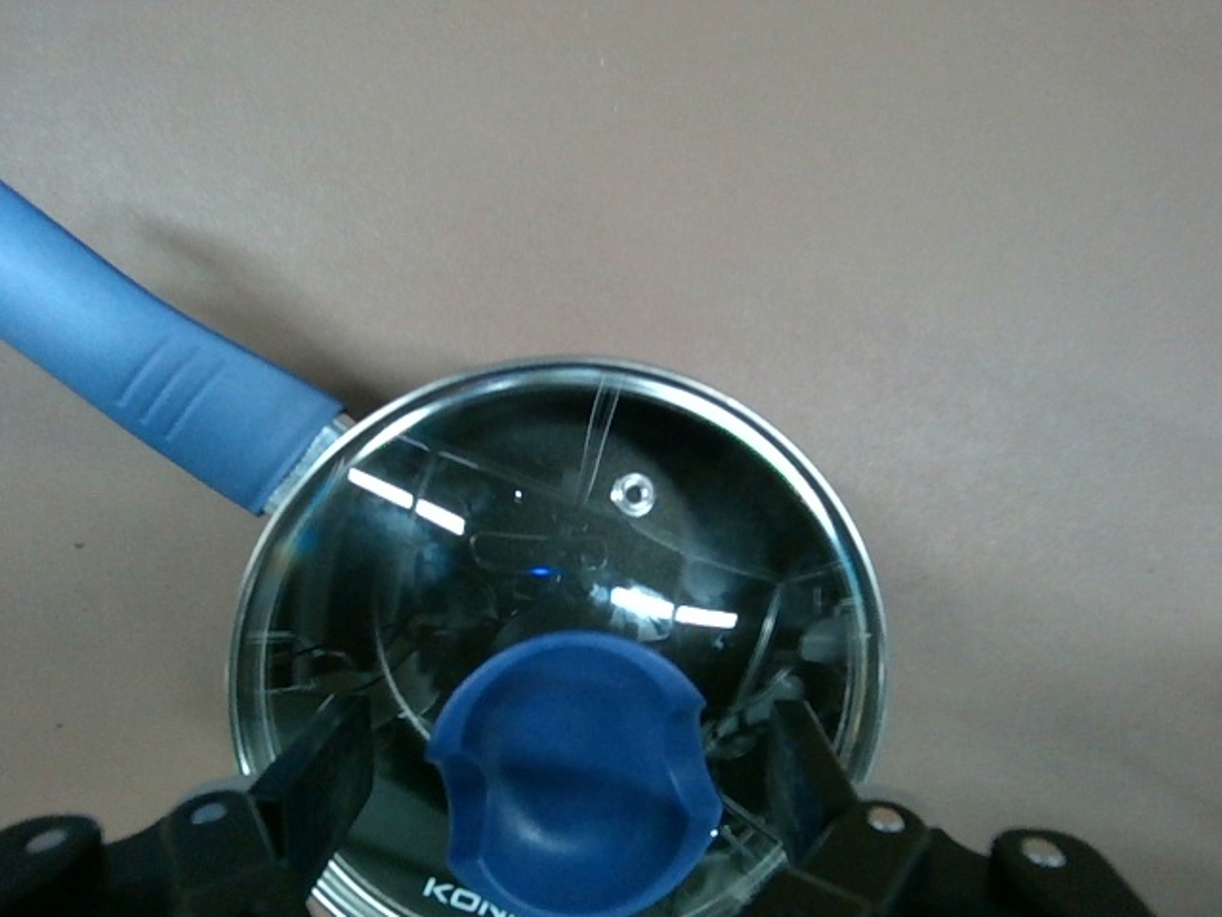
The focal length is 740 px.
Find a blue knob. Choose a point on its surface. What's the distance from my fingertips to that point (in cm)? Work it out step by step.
Where the fingertips would meet: at (570, 746), depth ~ 16.4 cm
Blue knob: at (571, 774), depth ~ 15.3 cm
Ahead = object depth - fingertip depth = 15.3 - 16.4 = -1.1 cm
Right of the fingertips ~ 0.1 cm
Down from the fingertips ~ 0.1 cm
Total distance = sqrt(ahead**2 + right**2 + down**2) = sqrt((-1.1)**2 + 0.1**2 + 0.1**2) = 1.1 cm
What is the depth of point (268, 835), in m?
0.103
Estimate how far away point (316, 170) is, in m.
0.264
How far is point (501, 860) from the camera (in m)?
0.147
